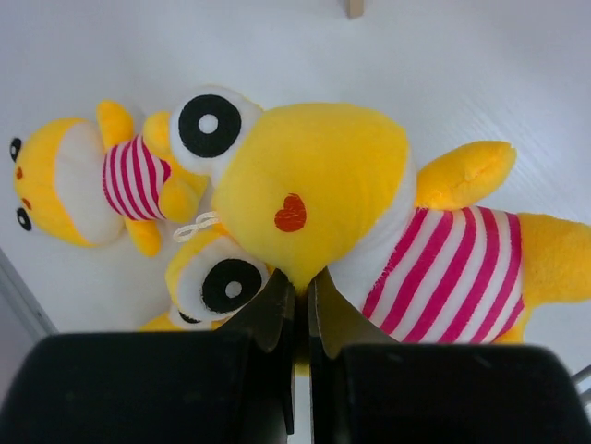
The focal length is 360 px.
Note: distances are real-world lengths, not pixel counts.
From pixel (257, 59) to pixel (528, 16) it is 26 cm.
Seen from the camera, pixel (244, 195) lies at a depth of 14 cm.
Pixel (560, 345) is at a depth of 32 cm.
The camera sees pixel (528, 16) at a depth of 32 cm.
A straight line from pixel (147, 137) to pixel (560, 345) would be 41 cm long.
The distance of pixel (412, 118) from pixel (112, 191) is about 29 cm.
